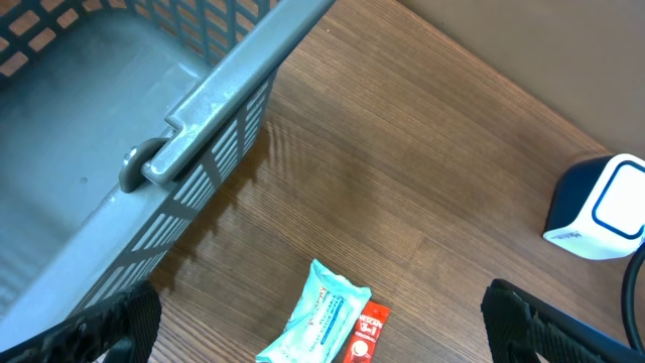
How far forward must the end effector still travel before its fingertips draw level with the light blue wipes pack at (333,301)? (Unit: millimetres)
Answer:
197 mm.
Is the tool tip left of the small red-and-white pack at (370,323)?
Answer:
Yep.
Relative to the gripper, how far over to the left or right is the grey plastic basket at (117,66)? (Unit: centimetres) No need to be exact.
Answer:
Left by 23 cm.
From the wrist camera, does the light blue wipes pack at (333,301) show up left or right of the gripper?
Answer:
Right.
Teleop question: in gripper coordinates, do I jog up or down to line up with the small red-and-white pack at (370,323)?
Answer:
Down.
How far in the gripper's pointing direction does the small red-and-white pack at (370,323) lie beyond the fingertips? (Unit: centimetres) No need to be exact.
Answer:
20 cm.
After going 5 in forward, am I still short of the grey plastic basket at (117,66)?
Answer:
Yep.
